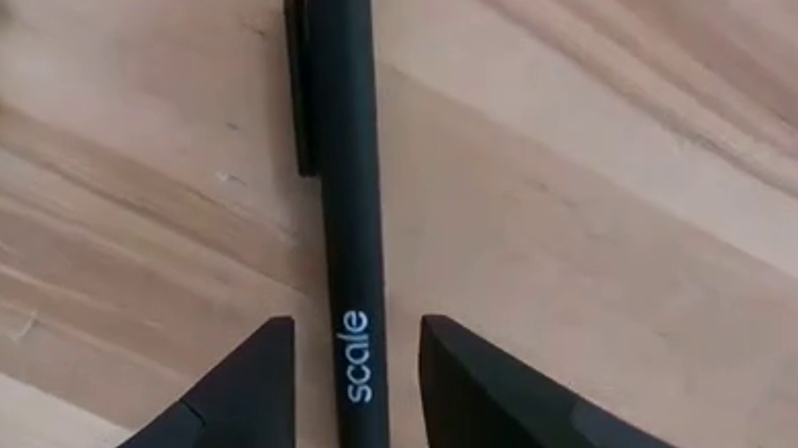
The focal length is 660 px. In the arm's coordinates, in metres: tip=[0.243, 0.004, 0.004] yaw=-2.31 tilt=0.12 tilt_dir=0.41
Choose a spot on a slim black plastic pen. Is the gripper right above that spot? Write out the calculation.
Slim black plastic pen: pixel (346, 209)
Where the gripper would land: (368, 323)
Gap right in the picture: about -0.005 m
Gap up in the picture: about 0.020 m
Picture right, in the arm's axes = (cos(yaw), sin(yaw)) = (cos(-2.31), sin(-2.31)) = (-0.674, -0.739)
Picture up, in the arm's axes = (-sin(yaw), cos(yaw)) = (0.739, -0.674)
Move = gap right * picture right + gap up * picture up = -0.005 * (-0.674, -0.739) + 0.020 * (0.739, -0.674) = (0.018, -0.010) m
New position = tip + move = (0.243, 0.004) + (0.018, -0.010) = (0.261, -0.006) m
Distance to move = sqrt(0.018^2 + (-0.010)^2) = 0.021 m
Lined up (within 0.02 m)? 0.021 >= 0.02, so no
